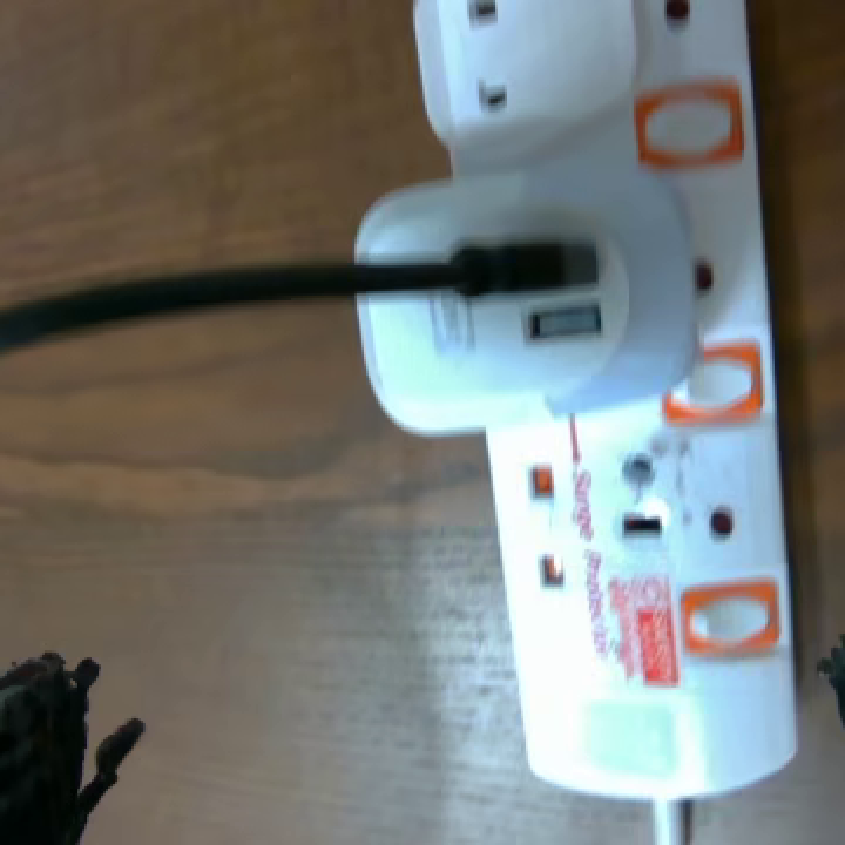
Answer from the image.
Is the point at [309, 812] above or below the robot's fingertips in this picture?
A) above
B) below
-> B)
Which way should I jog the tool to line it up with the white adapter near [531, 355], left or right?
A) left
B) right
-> B)
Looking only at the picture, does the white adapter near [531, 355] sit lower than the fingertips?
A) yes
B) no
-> B)
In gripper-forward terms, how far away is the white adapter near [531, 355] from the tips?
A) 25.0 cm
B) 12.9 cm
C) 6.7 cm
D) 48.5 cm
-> C)
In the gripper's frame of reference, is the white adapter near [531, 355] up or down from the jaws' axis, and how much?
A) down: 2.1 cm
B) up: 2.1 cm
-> B)
